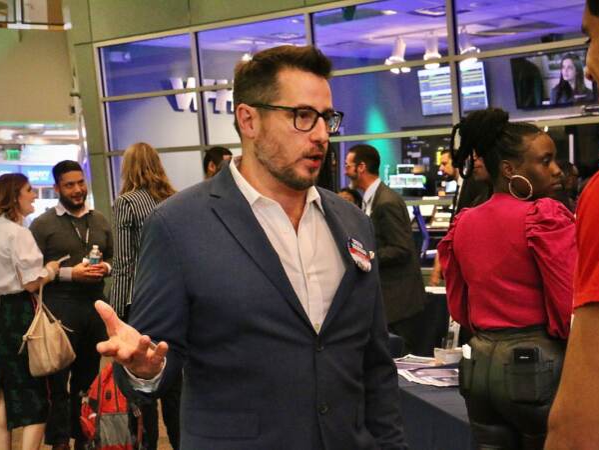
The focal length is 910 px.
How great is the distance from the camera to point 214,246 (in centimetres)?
204

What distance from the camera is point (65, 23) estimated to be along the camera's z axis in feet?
57.7

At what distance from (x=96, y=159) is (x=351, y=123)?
13.4 ft

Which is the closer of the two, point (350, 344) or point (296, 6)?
point (350, 344)

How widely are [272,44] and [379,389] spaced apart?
29.4ft

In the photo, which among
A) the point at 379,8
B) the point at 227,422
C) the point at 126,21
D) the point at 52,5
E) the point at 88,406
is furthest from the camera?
the point at 52,5

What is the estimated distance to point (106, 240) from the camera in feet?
18.4

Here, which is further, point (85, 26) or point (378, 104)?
point (85, 26)

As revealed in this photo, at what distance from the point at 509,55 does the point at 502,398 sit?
6.41m

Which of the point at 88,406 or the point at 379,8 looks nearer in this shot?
the point at 88,406

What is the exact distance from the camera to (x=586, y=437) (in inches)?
50.0

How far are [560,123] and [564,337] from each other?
19.3 feet

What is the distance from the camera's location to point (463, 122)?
3325 mm

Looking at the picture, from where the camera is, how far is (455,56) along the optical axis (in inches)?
356

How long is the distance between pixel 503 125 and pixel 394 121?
6.47 meters

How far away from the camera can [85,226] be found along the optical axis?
18.0ft

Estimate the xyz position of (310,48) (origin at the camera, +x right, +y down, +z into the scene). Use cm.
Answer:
(3, -42, 219)

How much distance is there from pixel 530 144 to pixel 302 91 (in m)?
1.24

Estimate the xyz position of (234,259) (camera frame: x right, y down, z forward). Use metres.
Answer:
(-0.15, 0.08, 2.03)

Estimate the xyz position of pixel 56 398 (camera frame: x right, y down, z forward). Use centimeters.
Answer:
(-141, 100, 528)

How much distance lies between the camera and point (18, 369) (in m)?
5.10

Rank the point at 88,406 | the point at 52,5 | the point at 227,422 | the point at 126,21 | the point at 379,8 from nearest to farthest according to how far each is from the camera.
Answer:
the point at 227,422 < the point at 88,406 < the point at 379,8 < the point at 126,21 < the point at 52,5

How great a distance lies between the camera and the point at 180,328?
6.57 feet
